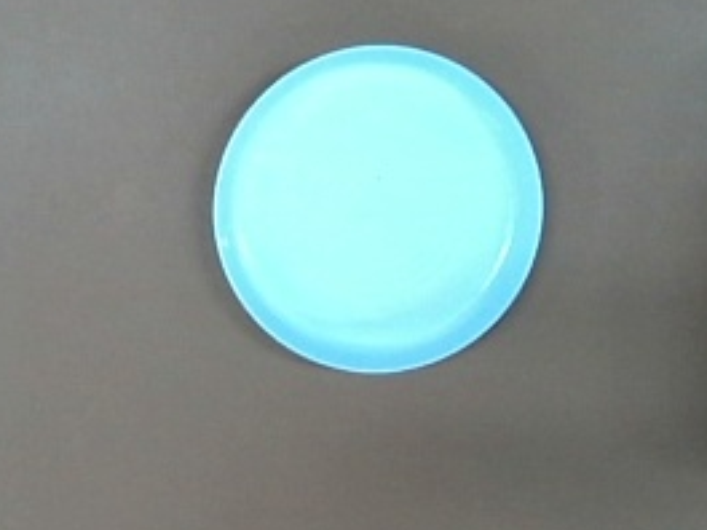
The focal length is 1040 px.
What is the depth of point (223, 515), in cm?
64.1
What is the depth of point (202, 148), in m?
0.61
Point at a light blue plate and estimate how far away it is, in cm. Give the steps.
Location: (378, 183)
Edges: (261, 325), (494, 93)
Size in the image = sqrt((494 - 261)**2 + (325 - 93)**2) = 329 px
True size ~ 18.6 cm
Depth = focal length * true size / size in the image = 1040 * 18.6 / 329 = 58.8 cm
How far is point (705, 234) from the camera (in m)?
0.60
